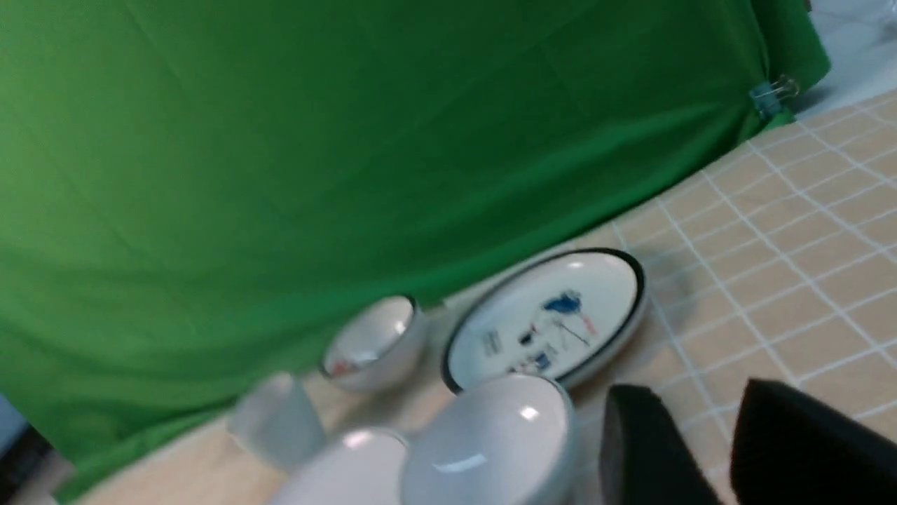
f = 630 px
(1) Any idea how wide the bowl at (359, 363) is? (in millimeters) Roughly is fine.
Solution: 103 millimetres
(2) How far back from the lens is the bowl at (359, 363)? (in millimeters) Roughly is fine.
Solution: 625 millimetres
